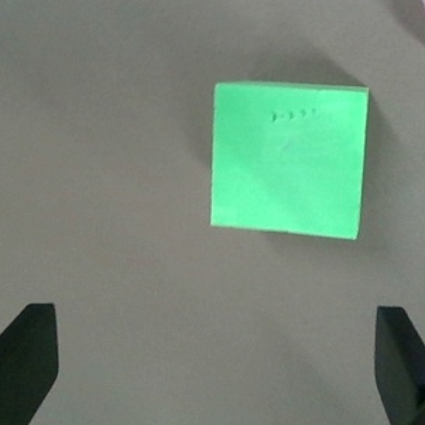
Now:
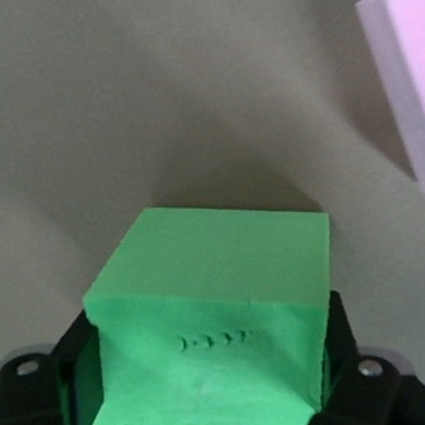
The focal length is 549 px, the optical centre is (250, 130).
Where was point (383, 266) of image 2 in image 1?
[418, 122]
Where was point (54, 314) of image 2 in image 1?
[186, 155]
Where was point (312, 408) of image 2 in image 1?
[364, 156]
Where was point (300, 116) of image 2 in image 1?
[363, 14]
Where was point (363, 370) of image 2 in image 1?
on the gripper
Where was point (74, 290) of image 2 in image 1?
[202, 137]
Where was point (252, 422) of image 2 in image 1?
[325, 166]
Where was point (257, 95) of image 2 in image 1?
[335, 0]
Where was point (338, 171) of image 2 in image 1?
[388, 53]
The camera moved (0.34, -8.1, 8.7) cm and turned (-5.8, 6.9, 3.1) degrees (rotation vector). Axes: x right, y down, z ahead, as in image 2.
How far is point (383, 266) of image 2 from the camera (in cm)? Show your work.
In image 1: (418, 122)
Lens distortion: small
Without the rotation = (418, 122) rotated by (5.8, -6.9, -3.1) degrees = (347, 60)
Disparity in y = 60 - 266 = -206 px
Pixels from centre = 60 - 130 = -70 px
Depth = (focal length * move down - pixels from centre * move ahead) / disparity = (549 * (-8.1) - (-70) * 8.7) / (-206) = (-4446.9 - (-609)) / (-206) = -3837.9 / (-206) = 18.6 cm
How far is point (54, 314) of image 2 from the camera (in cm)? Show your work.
In image 1: (186, 155)
Lens distortion: small
Without the rotation = (186, 155) rotated by (5.8, -6.9, -3.1) degrees = (118, 105)
Disparity in y = 105 - 314 = -209 px
Pixels from centre = 105 - 130 = -25 px
Depth = (focal length * move down - pixels from centre * move ahead) / disparity = (549 * (-8.1) - (-25) * 8.7) / (-209) = (-4446.9 - (-217.5)) / (-209) = -4229.4 / (-209) = 20.2 cm
